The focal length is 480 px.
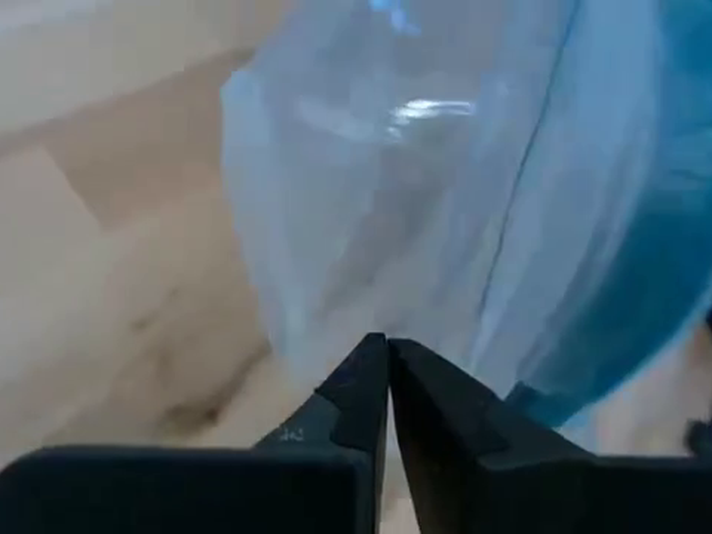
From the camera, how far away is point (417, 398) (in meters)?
0.08

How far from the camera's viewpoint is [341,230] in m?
0.26

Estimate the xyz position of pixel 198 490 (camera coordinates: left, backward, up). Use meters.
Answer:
(0.012, -0.035, -0.017)

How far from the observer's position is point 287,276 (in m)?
0.24

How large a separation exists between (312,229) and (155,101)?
3.86 inches

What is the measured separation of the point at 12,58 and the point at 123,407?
5.85 inches

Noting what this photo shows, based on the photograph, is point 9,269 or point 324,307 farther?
point 324,307

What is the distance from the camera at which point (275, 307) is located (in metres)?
0.23

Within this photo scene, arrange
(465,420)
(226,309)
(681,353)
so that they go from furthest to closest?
(681,353) → (226,309) → (465,420)

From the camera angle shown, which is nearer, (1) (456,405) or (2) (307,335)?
(1) (456,405)

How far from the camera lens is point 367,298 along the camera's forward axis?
0.850 feet

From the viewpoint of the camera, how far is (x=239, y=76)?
0.823 ft

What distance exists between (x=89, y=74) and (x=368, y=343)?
0.620ft

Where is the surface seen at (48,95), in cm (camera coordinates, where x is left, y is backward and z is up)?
(12.9, -19.3, 7.2)

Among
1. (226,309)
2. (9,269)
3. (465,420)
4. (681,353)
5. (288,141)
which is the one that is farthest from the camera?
(681,353)

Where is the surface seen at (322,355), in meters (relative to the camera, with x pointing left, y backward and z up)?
(0.017, -0.243, -0.045)

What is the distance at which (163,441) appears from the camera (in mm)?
190

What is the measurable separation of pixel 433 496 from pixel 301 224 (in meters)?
0.20

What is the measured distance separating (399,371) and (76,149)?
0.584ft

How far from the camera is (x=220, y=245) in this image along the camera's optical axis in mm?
224

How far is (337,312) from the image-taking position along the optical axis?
25.2 cm

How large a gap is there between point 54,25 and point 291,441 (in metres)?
0.22

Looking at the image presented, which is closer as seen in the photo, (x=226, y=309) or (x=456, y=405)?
(x=456, y=405)
